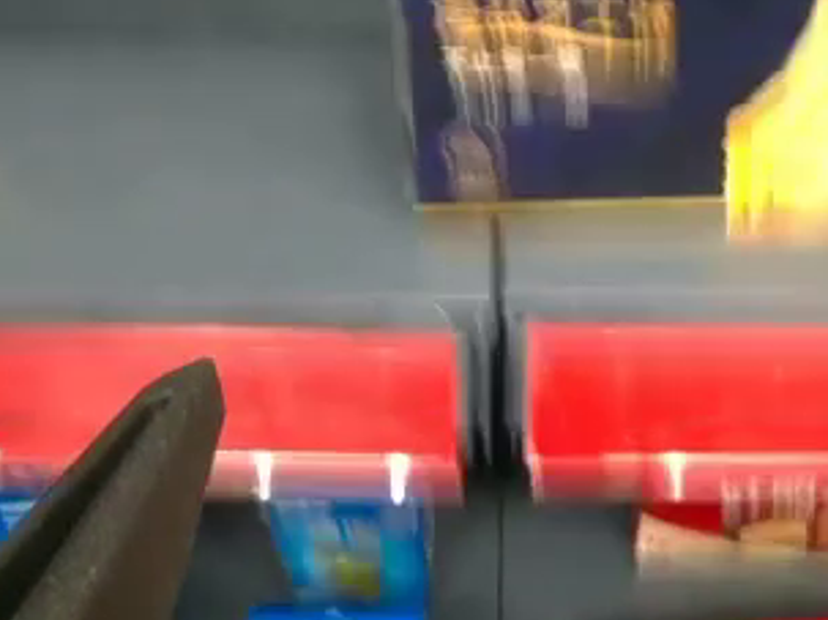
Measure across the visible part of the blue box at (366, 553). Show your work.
Actual size: about 10.1 cm
Edges: (280, 553), (427, 553)
Apparent size = 427 - 280 = 147 px
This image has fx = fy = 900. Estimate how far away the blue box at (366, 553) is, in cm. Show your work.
Distance from the camera = focal length * actual size / apparent size = 900 * 10.1 / 147 = 61.8 cm
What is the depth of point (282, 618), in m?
0.51
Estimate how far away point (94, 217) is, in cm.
26.4
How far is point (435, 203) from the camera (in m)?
0.27
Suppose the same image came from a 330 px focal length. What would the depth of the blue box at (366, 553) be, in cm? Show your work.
Distance from the camera = focal length * actual size / apparent size = 330 * 10.1 / 147 = 22.7 cm
